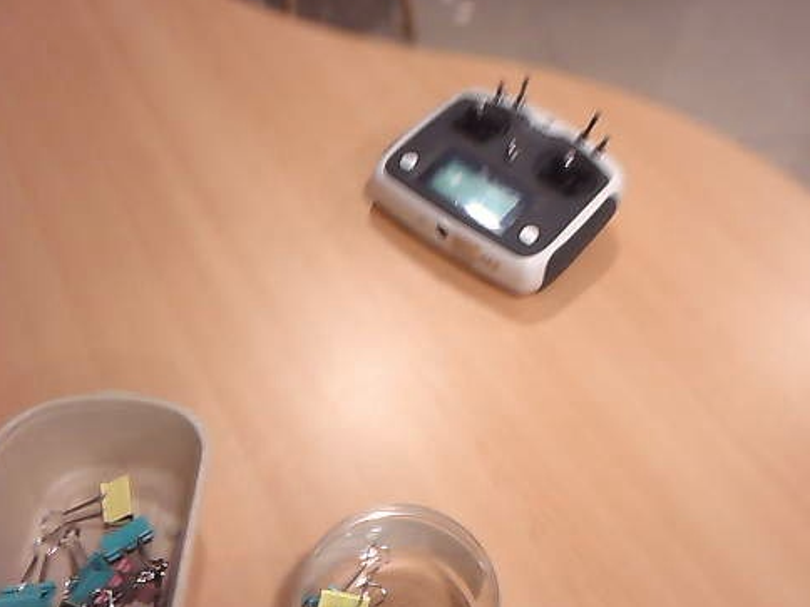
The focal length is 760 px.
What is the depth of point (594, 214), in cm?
57.8
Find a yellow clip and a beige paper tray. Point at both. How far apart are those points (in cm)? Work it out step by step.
Yellow clip: pixel (117, 502), depth ≈ 42.3 cm
Beige paper tray: pixel (47, 460), depth ≈ 42.4 cm
Difference in the image plane ≈ 4.5 cm
Depth difference = 42.4 − 42.3 = 0.1 cm
Distance = √(difference in the image plane² + depth difference²) = √(4.5² + 0.1²) = 4.5 cm
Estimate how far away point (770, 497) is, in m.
0.50
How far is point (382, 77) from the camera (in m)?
0.71
